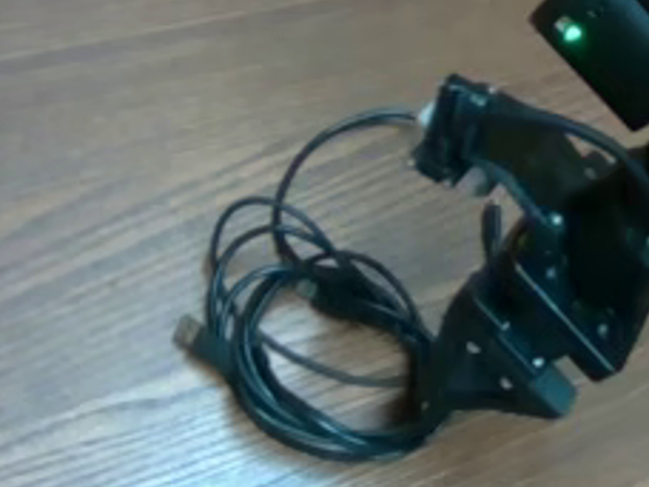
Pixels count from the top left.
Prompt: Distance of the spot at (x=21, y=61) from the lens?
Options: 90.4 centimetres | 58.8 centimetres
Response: 58.8 centimetres

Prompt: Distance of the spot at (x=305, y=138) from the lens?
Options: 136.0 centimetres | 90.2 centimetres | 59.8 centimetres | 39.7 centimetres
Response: 59.8 centimetres

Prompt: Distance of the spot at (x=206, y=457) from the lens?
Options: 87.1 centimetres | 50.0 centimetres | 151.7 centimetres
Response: 50.0 centimetres

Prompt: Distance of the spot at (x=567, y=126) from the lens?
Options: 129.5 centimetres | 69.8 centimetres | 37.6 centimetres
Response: 37.6 centimetres

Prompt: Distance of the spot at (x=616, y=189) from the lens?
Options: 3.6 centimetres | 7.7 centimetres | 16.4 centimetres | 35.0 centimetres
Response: 35.0 centimetres

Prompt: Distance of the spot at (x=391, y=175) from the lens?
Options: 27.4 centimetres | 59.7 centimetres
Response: 59.7 centimetres

